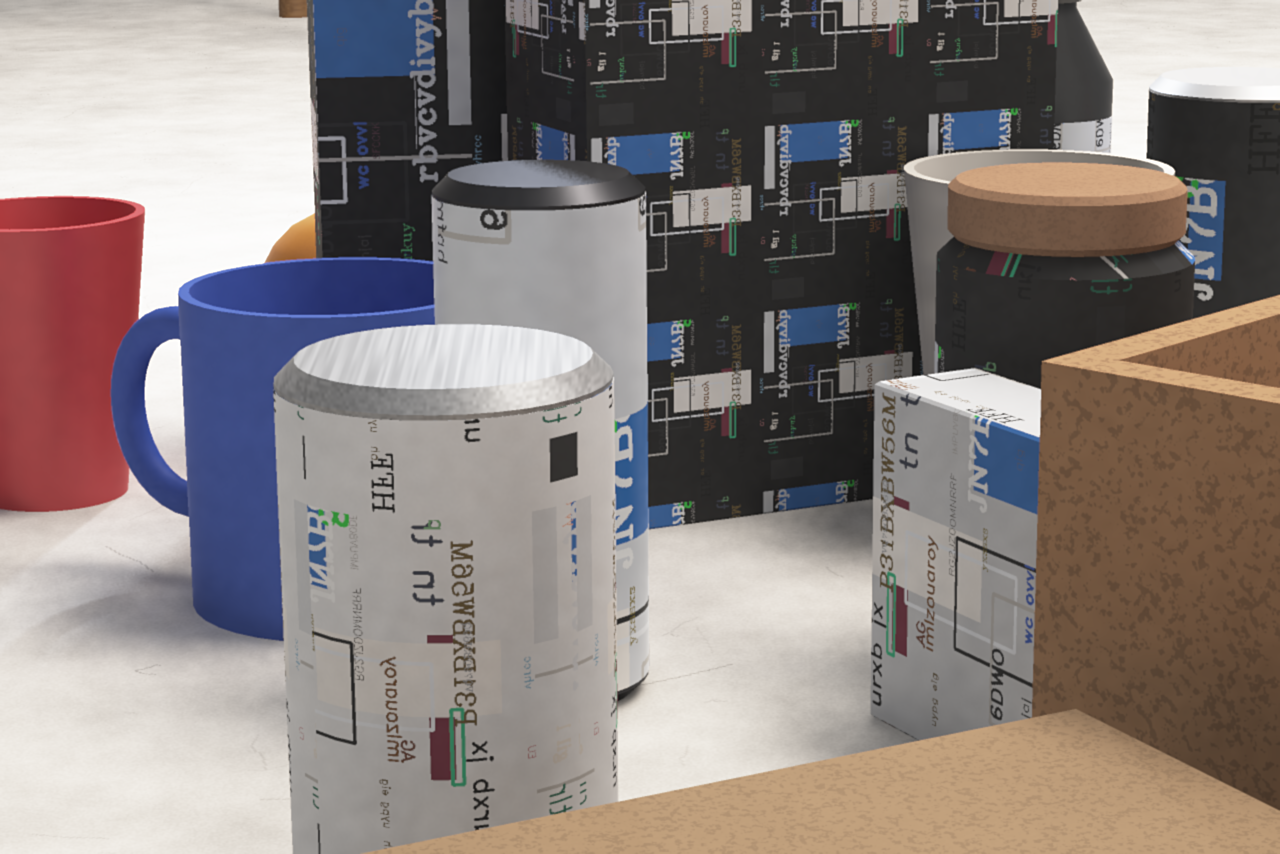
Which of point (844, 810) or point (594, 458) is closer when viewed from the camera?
point (844, 810)

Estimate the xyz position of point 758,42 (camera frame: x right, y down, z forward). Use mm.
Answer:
(36, -116, 828)

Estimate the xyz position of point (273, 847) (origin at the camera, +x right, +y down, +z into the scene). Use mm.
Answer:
(-81, 93, 607)

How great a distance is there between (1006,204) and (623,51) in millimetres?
173

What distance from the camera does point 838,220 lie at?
854mm

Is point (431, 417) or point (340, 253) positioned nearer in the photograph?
point (431, 417)

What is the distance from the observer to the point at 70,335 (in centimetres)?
85.8

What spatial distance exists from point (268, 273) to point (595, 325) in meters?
0.17

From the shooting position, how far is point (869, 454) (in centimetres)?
87.7

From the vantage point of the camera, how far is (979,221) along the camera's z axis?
68.4 centimetres

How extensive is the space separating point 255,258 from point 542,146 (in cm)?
48.8

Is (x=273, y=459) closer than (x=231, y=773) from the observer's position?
No

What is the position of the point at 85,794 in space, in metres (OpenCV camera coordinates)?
(-0.130, 0.086, 0.639)

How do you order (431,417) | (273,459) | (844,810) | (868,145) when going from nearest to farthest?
(844,810)
(431,417)
(273,459)
(868,145)

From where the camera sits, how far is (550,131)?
0.84m

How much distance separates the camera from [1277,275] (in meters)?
0.95

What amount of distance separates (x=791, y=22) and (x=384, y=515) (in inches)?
14.41

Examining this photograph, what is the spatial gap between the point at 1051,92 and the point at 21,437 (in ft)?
1.14

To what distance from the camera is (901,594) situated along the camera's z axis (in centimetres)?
66.6

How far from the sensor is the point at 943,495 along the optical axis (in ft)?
2.11

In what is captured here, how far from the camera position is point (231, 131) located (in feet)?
5.71

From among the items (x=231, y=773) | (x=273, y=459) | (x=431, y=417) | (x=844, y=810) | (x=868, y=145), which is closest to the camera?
(x=844, y=810)

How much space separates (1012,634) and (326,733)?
0.18 m
